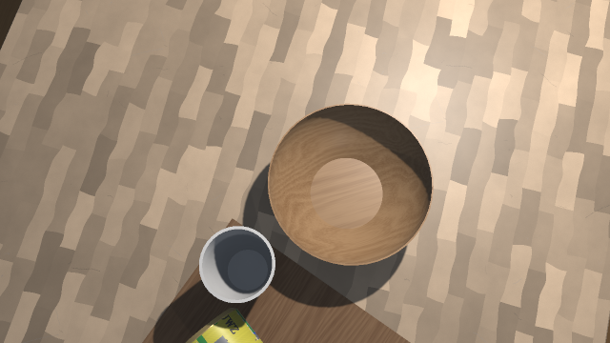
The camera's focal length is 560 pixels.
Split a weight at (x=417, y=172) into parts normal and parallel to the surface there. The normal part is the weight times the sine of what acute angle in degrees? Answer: 30
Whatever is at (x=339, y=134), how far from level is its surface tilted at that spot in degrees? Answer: 47
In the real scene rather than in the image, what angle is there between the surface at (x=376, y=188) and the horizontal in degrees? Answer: 1
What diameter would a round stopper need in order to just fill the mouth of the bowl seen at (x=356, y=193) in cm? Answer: 17.3
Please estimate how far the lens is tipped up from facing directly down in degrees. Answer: 13
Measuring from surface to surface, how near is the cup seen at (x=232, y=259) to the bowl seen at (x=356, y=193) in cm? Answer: 2.3
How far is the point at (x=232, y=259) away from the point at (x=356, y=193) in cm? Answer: 16.2
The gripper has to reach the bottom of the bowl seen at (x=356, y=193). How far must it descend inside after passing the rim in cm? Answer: 6.1
